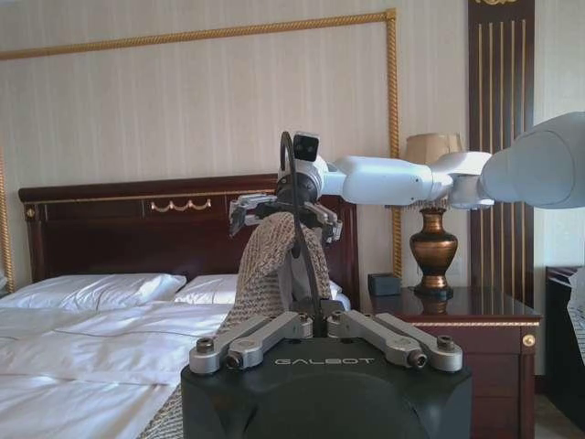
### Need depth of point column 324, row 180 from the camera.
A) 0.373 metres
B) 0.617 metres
B

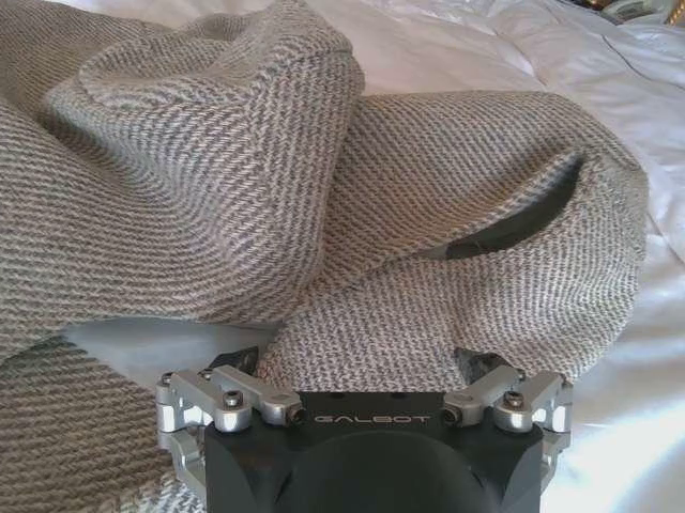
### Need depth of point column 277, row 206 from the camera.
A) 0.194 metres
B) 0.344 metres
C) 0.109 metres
A

